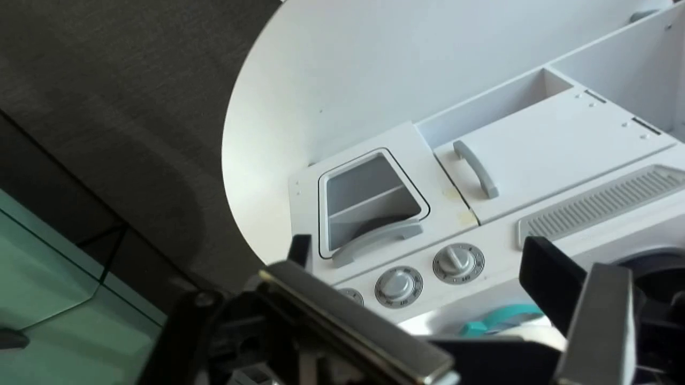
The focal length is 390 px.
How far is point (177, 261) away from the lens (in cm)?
191.5

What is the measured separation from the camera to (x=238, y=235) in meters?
1.866

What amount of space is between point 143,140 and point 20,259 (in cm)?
55.6

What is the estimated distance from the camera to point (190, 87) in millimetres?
1425

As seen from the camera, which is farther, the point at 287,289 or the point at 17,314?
the point at 17,314

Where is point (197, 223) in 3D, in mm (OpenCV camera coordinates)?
(-668, 130, 1794)

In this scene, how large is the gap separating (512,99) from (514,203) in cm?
31.2

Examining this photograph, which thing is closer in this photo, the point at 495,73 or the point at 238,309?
the point at 238,309

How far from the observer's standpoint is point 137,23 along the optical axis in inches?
50.54

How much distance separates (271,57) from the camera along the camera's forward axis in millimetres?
666

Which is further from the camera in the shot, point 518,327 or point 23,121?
point 23,121

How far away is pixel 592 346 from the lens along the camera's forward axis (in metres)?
0.083

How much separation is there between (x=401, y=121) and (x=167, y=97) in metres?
1.037

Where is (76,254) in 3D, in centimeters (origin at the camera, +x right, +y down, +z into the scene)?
(-96.6, 21.7, 142.0)

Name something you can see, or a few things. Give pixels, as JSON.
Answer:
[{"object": "white bowl", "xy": [540, 333]}]

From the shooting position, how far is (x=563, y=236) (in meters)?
0.416

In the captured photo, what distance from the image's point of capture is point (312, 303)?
0.099 meters

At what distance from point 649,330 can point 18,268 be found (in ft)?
5.432
